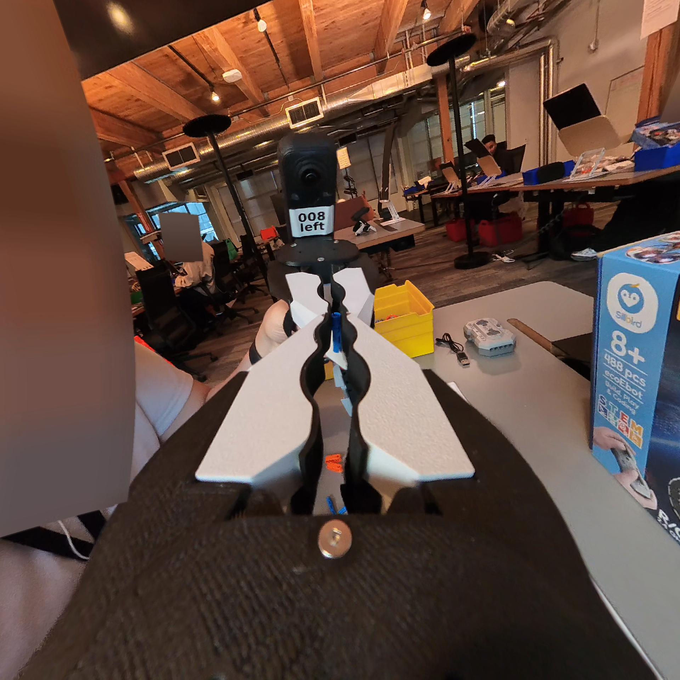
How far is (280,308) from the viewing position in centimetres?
27.7

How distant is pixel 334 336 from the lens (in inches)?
5.64

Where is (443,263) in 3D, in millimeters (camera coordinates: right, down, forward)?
(1283, -949, 3546)

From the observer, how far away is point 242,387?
0.09 meters

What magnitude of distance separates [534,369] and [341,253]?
0.39 metres

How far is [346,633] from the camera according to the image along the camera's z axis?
4.0cm

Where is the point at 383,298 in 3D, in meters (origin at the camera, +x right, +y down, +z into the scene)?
(0.110, -0.107, 0.726)

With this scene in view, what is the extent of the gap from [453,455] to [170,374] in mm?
463

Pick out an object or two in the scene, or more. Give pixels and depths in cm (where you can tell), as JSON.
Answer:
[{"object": "small blue pin", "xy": [335, 333]}, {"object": "grey hub", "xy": [489, 334], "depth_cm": 51.5}, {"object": "cable", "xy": [454, 347]}]

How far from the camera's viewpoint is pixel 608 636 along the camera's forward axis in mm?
43

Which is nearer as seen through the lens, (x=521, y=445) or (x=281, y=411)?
(x=281, y=411)

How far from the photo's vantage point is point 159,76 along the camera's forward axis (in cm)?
424.7

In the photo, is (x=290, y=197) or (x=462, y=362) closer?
(x=290, y=197)

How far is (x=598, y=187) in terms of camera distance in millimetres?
1768

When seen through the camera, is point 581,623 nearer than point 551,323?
Yes

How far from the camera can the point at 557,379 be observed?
423mm

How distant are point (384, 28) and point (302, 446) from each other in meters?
6.74

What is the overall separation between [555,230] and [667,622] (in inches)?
129.98
